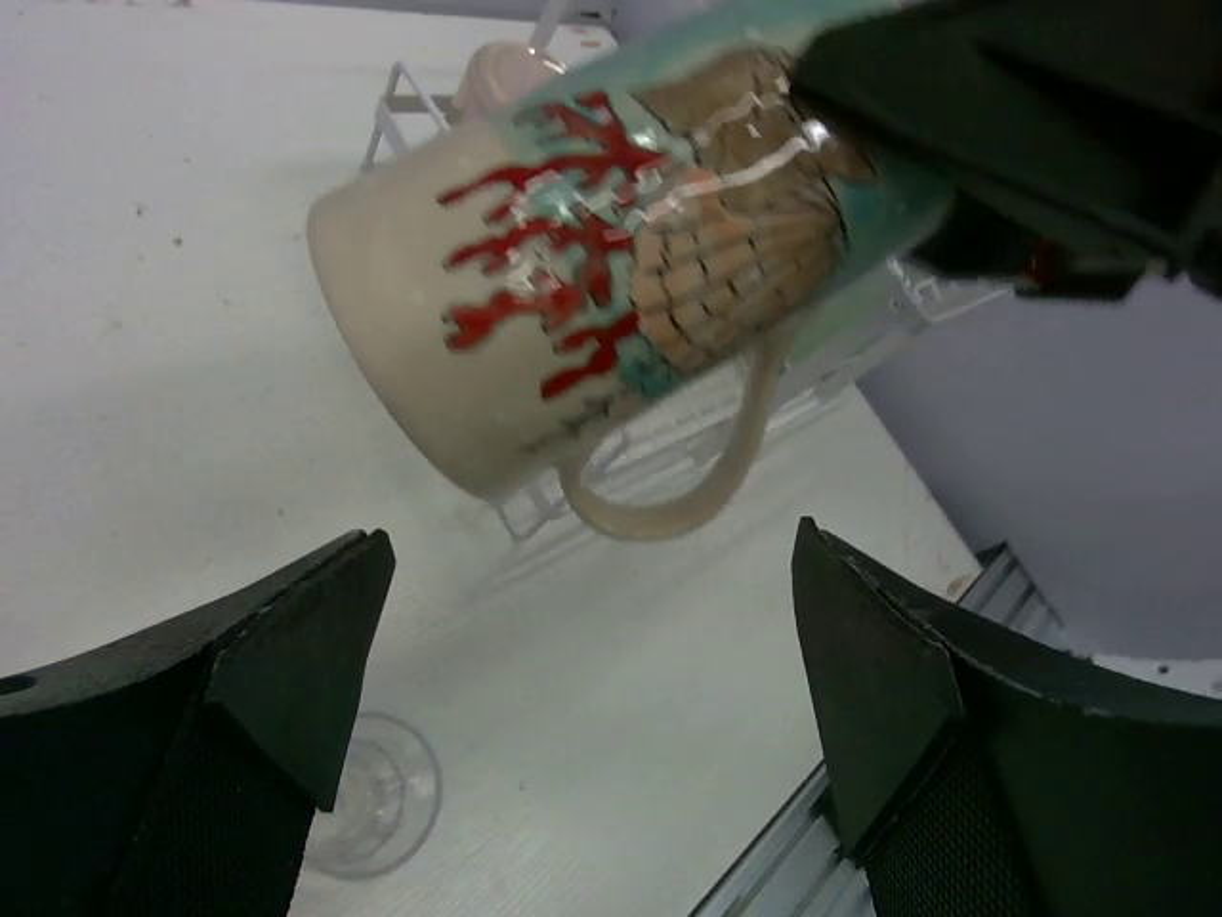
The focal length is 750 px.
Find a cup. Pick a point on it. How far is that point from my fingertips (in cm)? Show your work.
Where the fingertips would meet: pixel (581, 587), depth: about 14.8 cm
Cup: pixel (608, 237), depth: about 15.8 cm
Forward = object depth - fingertip depth = 15.8 - 14.8 = 1.0 cm
Right of the fingertips: about 0.5 cm
Down from the fingertips: about -7.3 cm
Straight-line distance = sqrt(forward^2 + right^2 + down^2) = sqrt(1.0^2 + 0.5^2 + (-7.3)^2) = 7.4 cm
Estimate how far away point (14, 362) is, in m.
0.364
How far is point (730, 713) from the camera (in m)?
0.493
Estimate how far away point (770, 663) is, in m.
0.531
